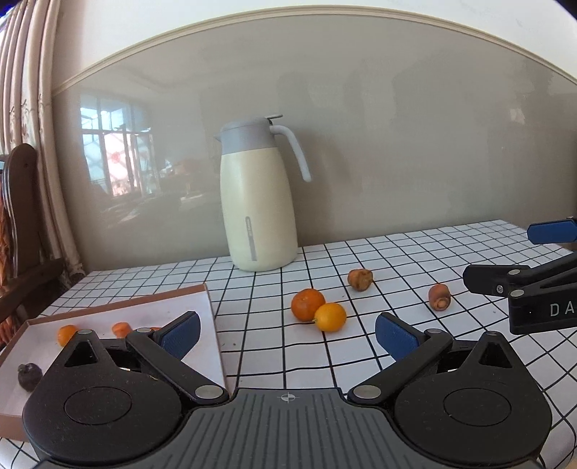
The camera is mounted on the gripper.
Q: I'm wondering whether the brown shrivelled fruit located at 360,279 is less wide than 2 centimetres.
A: no
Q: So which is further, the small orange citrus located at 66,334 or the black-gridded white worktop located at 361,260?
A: My answer is the black-gridded white worktop.
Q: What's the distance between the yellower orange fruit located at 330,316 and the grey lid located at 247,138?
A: Best guess: 31.2 centimetres.
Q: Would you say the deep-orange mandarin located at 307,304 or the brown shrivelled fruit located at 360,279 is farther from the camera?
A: The brown shrivelled fruit is deeper.
